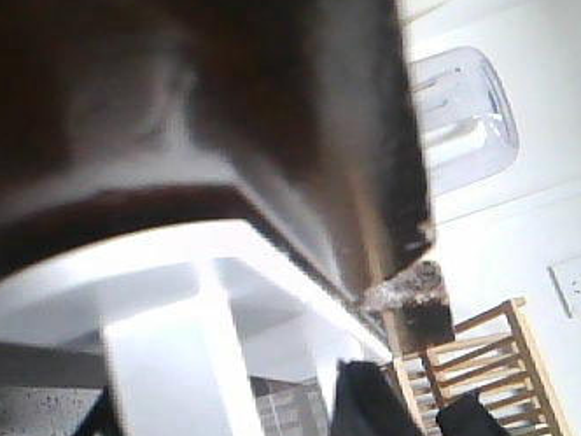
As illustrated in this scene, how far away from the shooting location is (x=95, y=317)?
89 millimetres

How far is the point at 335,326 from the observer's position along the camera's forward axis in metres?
0.153

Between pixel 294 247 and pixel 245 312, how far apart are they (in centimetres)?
1.1

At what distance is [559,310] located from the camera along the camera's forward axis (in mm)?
1510

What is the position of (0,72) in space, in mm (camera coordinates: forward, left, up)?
(62, 21, 11)

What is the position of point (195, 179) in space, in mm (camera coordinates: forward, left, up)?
(82, 9, 4)

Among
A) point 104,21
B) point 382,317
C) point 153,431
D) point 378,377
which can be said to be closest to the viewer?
point 104,21

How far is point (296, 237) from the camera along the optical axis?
0.108 m

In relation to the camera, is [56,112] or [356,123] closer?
[56,112]

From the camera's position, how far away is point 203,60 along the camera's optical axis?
0.069 m

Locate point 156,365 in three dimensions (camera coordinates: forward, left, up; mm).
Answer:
(90, 14, -15)

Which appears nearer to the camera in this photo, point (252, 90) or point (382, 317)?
point (252, 90)

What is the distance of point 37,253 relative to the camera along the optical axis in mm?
84

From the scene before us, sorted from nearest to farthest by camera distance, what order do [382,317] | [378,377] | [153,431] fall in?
[153,431] → [378,377] → [382,317]

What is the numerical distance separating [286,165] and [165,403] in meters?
0.027

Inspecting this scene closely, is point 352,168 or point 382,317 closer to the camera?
point 352,168

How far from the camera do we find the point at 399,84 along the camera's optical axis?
87mm

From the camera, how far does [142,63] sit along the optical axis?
0.218ft

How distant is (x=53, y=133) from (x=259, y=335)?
2.45 inches

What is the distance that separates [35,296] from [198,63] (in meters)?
0.027

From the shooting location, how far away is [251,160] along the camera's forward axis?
0.280 feet
